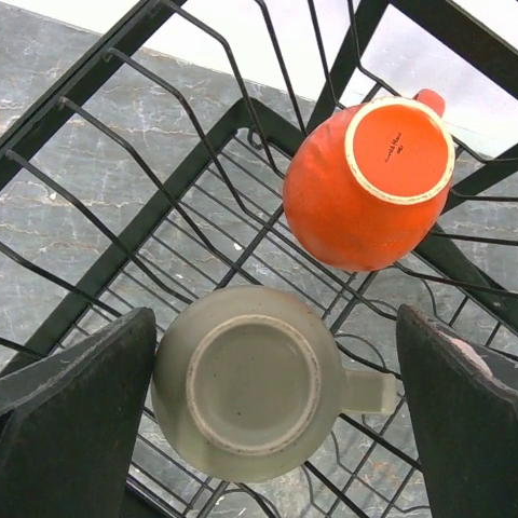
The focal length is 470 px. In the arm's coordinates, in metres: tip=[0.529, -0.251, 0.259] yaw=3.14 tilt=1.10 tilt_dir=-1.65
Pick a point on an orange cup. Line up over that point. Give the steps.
Orange cup: at (366, 183)
Where the gripper would land: (274, 319)
Error right in the image ≈ 0.028 m
Error up in the image ≈ 0.042 m
Image right, in the arm's axes = (cos(yaw), sin(yaw)) = (cos(3.14), sin(3.14)) = (-1.000, 0.002)
Image up, in the arm's axes = (-sin(yaw), cos(yaw)) = (-0.002, -1.000)
Move = error right * image right + error up * image up = 0.028 * (-1.000, 0.002) + 0.042 * (-0.002, -1.000) = (-0.028, -0.042) m
Target = tip + move = (0.529, -0.251) + (-0.028, -0.042) = (0.501, -0.293) m
Length of the move = sqrt((-0.028)^2 + (-0.042)^2) = 0.050 m
Already lined up (within 0.02 m)? 0.050 >= 0.02, so no
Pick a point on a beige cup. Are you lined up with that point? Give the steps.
Beige cup: at (255, 387)
Where the gripper would land: (274, 319)
Error right in the image ≈ -0.007 m
Error up in the image ≈ -0.021 m
Image right, in the arm's axes = (cos(yaw), sin(yaw)) = (cos(3.14), sin(3.14)) = (-1.000, 0.002)
Image up, in the arm's axes = (-sin(yaw), cos(yaw)) = (-0.002, -1.000)
Move = error right * image right + error up * image up = -0.007 * (-1.000, 0.002) + (-0.021) * (-0.002, -1.000) = (0.007, 0.021) m
Target = tip + move = (0.529, -0.251) + (0.007, 0.021) = (0.536, -0.230) m
Length of the move = sqrt(0.007^2 + 0.021^2) = 0.022 m
Lined up (within 0.02 m)? 0.022 >= 0.02, so no
